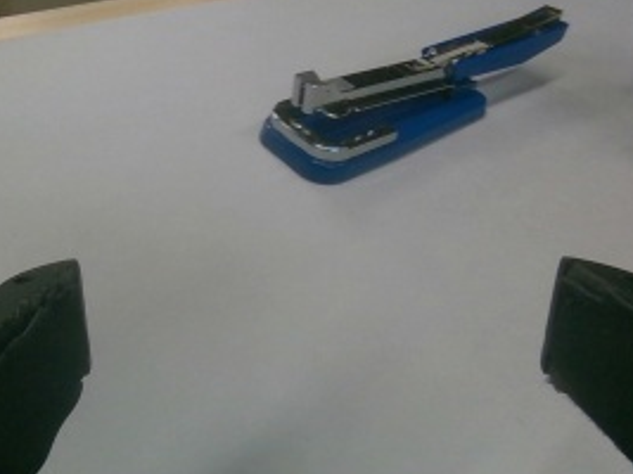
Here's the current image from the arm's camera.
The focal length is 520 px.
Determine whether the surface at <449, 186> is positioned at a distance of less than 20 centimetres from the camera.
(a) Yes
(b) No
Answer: b
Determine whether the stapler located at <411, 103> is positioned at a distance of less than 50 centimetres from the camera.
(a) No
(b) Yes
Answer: b
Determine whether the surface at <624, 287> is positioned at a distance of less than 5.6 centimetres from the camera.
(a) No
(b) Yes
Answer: a
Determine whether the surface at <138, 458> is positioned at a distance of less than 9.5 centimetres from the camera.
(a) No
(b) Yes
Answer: a
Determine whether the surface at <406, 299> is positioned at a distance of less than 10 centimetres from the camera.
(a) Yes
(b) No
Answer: b
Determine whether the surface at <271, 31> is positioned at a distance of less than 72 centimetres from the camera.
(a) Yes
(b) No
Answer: a
